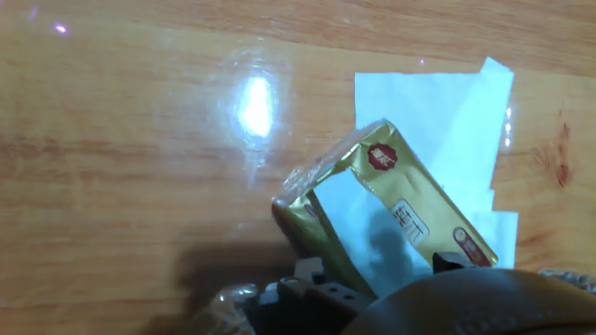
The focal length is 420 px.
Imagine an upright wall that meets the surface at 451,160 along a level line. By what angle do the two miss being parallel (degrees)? 87
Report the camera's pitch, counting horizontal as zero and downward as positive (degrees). 81
